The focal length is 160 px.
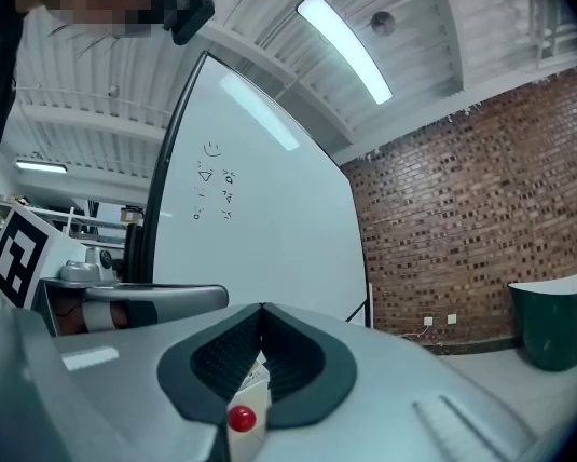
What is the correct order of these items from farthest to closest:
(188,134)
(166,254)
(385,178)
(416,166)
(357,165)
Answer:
1. (357,165)
2. (385,178)
3. (416,166)
4. (188,134)
5. (166,254)

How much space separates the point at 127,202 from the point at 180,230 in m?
3.143

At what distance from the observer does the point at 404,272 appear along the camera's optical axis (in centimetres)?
133.0

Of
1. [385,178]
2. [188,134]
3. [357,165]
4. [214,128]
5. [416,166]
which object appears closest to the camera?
[188,134]

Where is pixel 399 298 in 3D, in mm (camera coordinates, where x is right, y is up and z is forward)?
(1037, -621, 1327)

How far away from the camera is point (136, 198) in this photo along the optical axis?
2.059m

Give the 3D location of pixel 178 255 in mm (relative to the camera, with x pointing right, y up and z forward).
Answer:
(-131, -30, 169)

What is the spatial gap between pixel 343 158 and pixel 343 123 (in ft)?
1.396

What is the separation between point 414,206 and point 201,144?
1.696 metres

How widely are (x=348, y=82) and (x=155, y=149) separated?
7.720 feet

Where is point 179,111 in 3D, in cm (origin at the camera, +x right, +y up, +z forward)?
(-16.8, 19.0, 18.7)

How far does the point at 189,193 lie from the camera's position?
0.628 ft

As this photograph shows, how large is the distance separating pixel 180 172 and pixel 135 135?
1.989 metres

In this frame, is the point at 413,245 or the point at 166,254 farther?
the point at 413,245

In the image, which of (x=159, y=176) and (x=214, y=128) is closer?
(x=159, y=176)

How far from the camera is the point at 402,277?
52.63 inches

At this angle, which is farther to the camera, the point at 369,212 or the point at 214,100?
the point at 369,212

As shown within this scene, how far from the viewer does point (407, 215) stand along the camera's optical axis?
4.455 ft

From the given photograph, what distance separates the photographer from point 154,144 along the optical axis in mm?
1483

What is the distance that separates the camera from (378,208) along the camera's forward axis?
5.139 ft

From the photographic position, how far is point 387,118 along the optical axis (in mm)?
1462

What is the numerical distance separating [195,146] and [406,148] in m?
1.872

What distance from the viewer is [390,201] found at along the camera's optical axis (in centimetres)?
147.4
